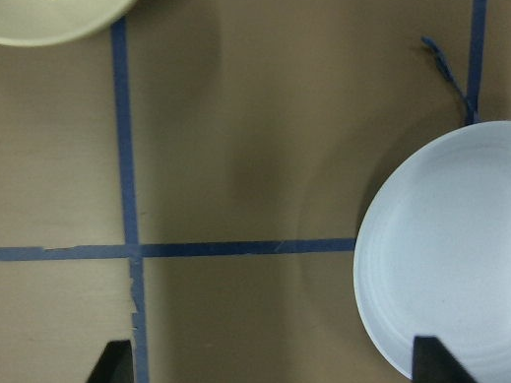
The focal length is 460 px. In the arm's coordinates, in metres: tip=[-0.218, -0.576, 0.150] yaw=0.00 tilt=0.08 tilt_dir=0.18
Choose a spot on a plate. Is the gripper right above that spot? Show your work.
Plate: at (451, 250)
Going straight down, the gripper lands at: (234, 241)
Error right in the picture ~ 0.161 m
Error up in the picture ~ -0.011 m
Picture right, in the arm's axes = (cos(yaw), sin(yaw)) = (cos(0.00), sin(0.00)) = (1.000, 0.000)
Picture up, in the arm's axes = (-sin(yaw), cos(yaw)) = (0.000, 1.000)
Move = error right * picture right + error up * picture up = 0.161 * (1.000, 0.000) + (-0.011) * (0.000, 1.000) = (0.161, -0.011) m
New position = tip + move = (-0.218, -0.576) + (0.161, -0.011) = (-0.057, -0.587) m
Distance to move = sqrt(0.161**2 + (-0.011)**2) = 0.161 m
Lined up (within 0.02 m)? 0.161 >= 0.02, so no
